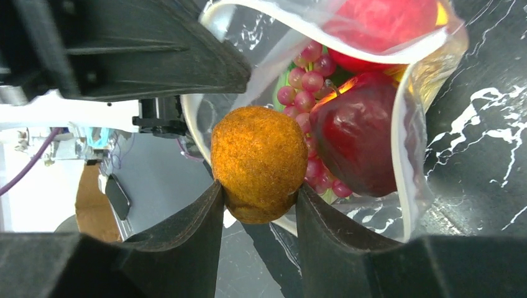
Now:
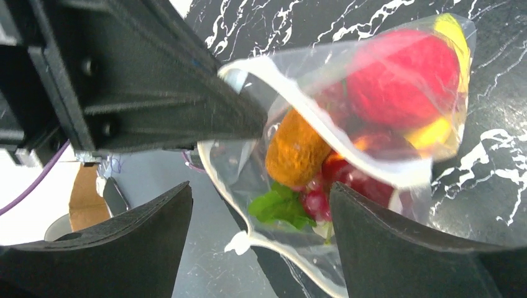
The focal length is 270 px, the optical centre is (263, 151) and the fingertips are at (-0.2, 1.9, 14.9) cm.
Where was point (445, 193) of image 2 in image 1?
[437, 159]
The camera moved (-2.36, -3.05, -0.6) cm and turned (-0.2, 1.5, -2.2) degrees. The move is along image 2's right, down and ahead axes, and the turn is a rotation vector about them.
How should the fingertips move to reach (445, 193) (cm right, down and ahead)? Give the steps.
Match in image 1: (437, 159)
Lens distortion: small
Without the rotation = (437, 159) rotated by (0.2, -1.5, 2.2) degrees = (427, 164)
Disparity in y = 164 - 193 = -29 px
Pixels from centre = 164 - 151 = 13 px
Depth = (focal length · move down - pixels from centre · move ahead) / disparity = (270 · (-3.05) - 13 · (-0.6)) / (-29) = (-823.5 - (-7.8)) / (-29) = -815.7 / (-29) = 28.1 cm
Right of the camera ≈ 19.2 cm
Down from the camera ≈ 4.4 cm
From the fingertips = (right, down, depth) - fingertips = (19.2, 4.4, 28.1) - (-0.2, 1.9, 14.9) = (19.4, 2.5, 13.2) cm
Would the fingertips close on that exact spot? no
